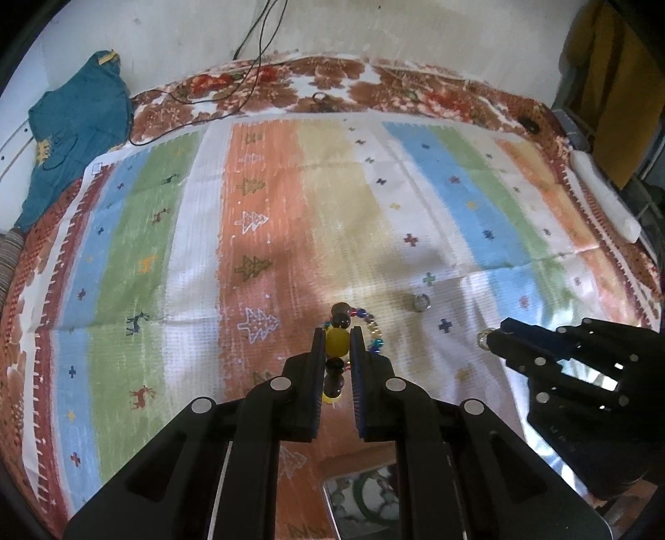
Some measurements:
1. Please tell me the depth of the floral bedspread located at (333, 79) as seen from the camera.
I'd estimate 21.5 in.
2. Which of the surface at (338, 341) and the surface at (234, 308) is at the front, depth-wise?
The surface at (338, 341) is nearer.
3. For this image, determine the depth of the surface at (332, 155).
15.3 in or so.
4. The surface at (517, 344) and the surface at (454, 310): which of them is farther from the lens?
The farther one is the surface at (454, 310).
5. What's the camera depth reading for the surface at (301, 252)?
It's about 11.3 in away.
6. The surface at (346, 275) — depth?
Its depth is about 10.9 in.
